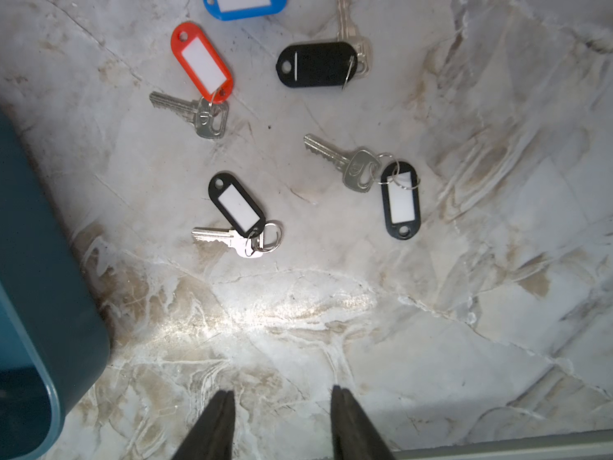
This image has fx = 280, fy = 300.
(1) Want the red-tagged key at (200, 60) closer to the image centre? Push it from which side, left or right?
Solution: left
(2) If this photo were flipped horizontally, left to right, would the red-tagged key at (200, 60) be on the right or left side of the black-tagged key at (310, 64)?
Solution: right
